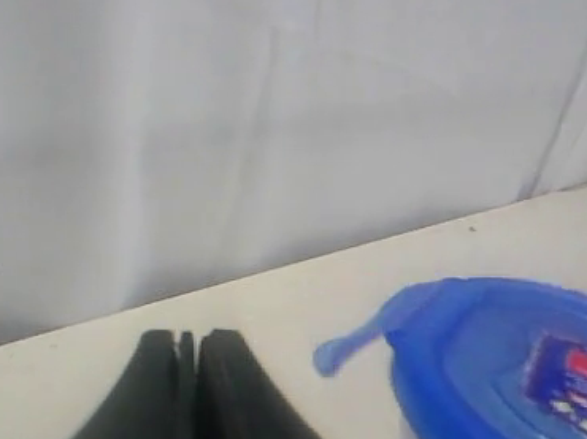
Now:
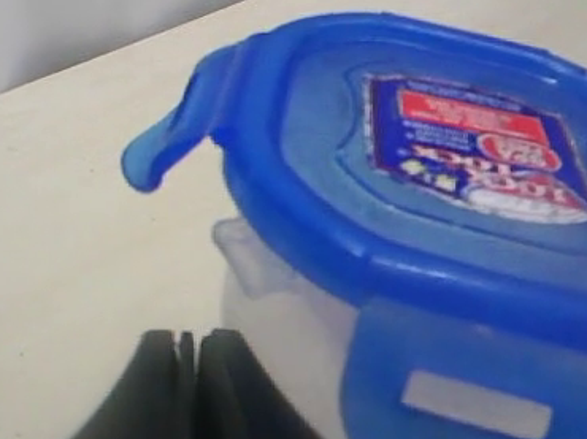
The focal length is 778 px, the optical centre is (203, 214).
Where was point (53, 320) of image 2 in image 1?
out of view
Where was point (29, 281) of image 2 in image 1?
out of view
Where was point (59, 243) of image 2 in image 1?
out of view
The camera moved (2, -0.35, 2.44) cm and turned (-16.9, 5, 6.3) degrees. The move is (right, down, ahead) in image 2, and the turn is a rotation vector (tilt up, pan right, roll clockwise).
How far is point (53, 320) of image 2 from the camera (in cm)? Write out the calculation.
Same point in image 1: out of view, so can't triangulate
Depth by eye ~ 32.5 cm
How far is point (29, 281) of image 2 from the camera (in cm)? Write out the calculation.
Same point in image 1: out of view, so can't triangulate
Depth by eye ~ 34.1 cm
